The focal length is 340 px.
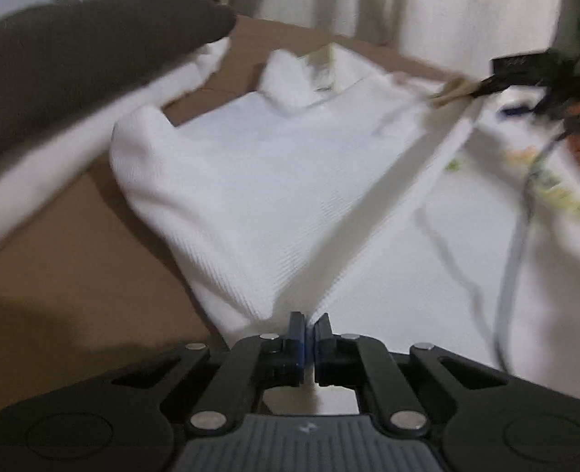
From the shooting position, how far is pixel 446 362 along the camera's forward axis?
84mm

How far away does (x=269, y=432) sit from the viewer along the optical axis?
0.06 metres

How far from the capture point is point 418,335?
19.5cm

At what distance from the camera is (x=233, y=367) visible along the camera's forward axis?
0.09 metres

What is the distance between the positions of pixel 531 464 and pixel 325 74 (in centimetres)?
43.8

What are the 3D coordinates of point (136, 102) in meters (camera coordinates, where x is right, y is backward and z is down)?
(-0.140, -0.275, -0.123)

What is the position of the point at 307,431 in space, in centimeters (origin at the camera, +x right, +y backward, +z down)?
(0.3, -6.1, 3.9)

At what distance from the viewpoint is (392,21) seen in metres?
0.65

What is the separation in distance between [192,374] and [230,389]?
0.045 feet

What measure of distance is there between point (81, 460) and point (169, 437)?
1.9 cm

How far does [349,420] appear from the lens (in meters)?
0.06

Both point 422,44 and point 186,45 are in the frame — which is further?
point 422,44

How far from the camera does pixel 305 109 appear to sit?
330mm

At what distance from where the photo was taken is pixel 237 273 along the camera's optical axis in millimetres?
165

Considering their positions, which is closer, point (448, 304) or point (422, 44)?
point (448, 304)

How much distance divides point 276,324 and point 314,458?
0.10 meters

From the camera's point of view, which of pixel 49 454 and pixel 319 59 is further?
pixel 319 59

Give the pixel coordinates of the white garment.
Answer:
[256,197]
